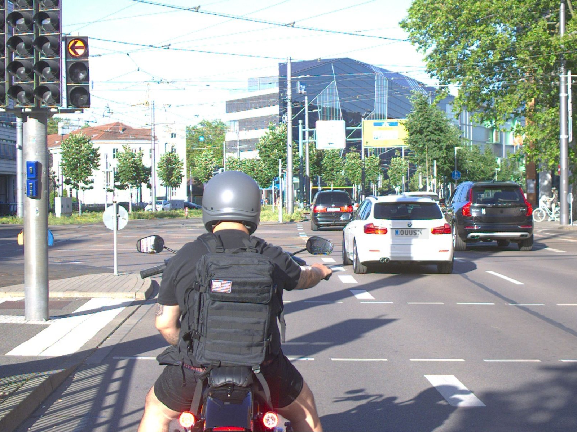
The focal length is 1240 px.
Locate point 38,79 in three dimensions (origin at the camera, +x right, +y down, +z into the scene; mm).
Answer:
(-2794, -1519, 13747)

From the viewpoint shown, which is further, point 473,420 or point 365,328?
point 365,328

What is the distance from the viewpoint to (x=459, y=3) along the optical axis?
213 ft

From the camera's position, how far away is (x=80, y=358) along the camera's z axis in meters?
11.2

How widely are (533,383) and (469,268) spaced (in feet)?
48.4

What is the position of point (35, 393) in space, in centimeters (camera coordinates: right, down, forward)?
(-178, 124, 867)

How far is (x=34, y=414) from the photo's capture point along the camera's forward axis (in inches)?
325

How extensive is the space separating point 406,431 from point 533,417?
1040 millimetres

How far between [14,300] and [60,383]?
25.7ft

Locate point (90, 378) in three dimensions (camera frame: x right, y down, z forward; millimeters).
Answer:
(-1624, 1323, 10117)

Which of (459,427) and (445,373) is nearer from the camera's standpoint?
(459,427)

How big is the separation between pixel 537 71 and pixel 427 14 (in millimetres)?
6477

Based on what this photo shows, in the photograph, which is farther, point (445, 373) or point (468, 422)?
point (445, 373)

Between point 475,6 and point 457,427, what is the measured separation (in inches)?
2237

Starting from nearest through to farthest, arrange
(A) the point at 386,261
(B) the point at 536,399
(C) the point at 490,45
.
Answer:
1. (B) the point at 536,399
2. (A) the point at 386,261
3. (C) the point at 490,45

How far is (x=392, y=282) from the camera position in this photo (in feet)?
68.4

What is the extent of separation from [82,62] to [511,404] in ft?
22.3

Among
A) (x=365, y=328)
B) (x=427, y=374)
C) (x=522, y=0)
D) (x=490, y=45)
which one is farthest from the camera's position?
(x=490, y=45)

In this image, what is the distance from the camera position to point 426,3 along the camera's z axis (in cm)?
6505

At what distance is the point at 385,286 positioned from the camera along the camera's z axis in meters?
20.0

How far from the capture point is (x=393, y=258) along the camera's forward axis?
70.5 feet

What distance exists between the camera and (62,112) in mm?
13664

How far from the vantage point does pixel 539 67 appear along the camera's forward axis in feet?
208
